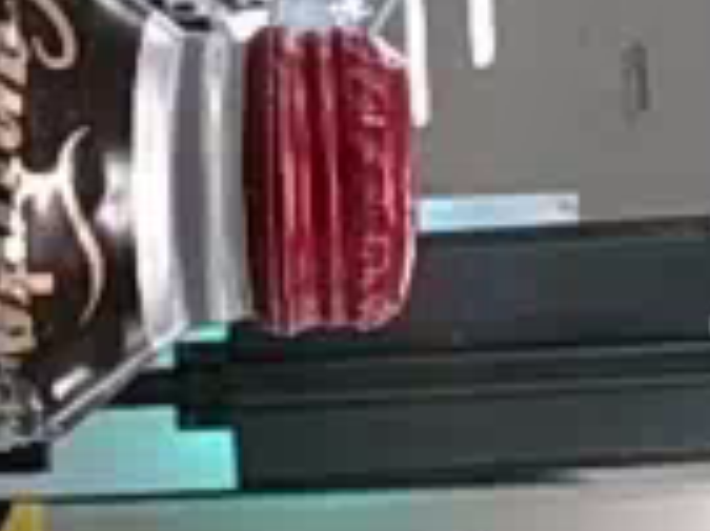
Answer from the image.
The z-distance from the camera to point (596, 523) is 2.282 m.
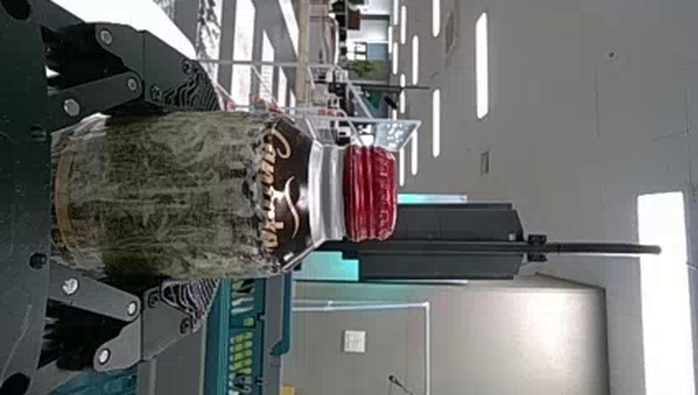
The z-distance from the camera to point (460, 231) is 1.517 m.
